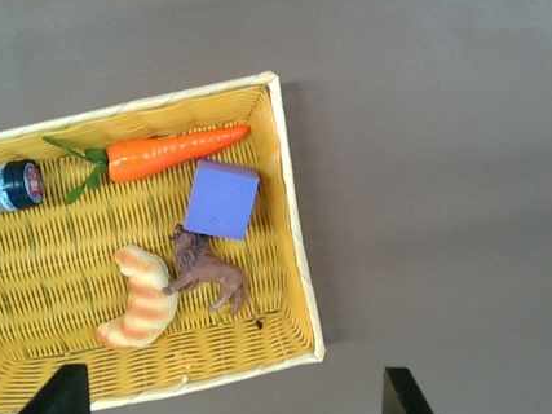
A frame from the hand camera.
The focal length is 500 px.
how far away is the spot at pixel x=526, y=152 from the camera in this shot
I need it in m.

0.54

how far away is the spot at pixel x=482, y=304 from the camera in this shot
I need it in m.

0.58

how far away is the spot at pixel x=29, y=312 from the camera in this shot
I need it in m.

0.55

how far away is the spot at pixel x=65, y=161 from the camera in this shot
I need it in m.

0.51

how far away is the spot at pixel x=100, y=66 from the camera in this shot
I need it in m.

0.50

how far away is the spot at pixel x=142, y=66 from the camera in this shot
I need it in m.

0.50

